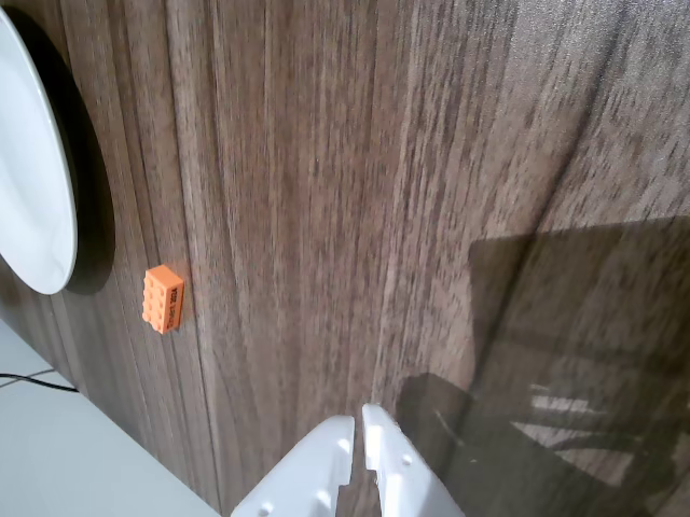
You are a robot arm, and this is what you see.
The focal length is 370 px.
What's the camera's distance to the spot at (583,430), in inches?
4.2
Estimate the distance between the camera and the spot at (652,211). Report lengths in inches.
3.2
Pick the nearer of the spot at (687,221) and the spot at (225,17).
spot at (687,221)
